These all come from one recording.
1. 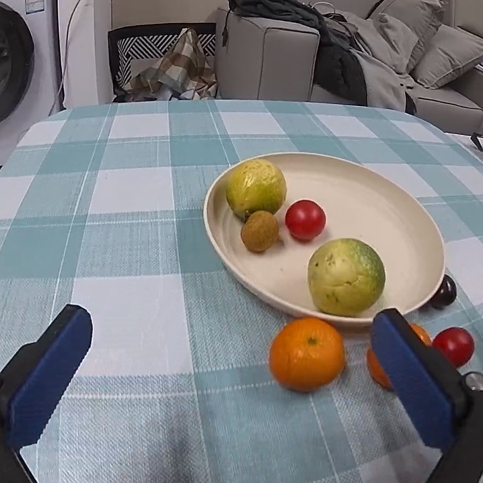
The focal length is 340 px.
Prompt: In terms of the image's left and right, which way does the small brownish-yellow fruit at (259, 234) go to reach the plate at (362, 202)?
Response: Right

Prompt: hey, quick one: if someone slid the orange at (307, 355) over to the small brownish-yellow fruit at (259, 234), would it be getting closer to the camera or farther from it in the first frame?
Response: Farther

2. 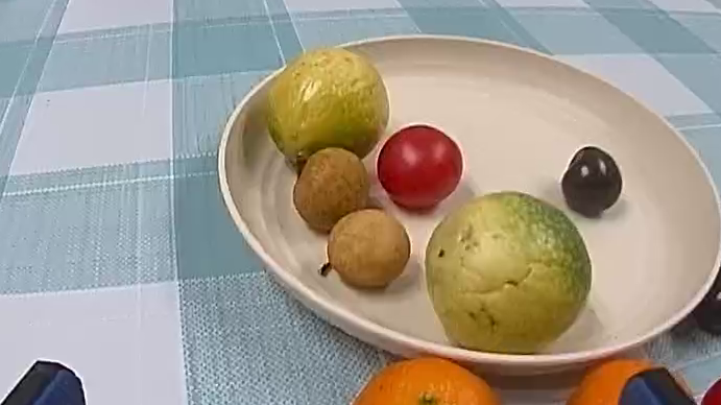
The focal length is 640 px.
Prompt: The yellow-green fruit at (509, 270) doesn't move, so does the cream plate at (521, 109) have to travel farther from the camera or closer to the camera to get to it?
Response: Closer

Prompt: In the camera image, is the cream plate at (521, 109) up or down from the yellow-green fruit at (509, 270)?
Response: Up

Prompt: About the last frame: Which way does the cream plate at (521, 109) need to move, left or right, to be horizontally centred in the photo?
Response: Left

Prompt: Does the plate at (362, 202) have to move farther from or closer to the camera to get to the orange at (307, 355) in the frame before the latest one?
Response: Closer

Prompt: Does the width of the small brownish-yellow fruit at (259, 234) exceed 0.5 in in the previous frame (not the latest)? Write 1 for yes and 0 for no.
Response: 1

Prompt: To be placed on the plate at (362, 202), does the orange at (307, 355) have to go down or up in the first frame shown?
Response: Up

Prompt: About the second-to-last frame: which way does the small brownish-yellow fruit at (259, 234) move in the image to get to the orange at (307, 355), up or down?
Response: Down

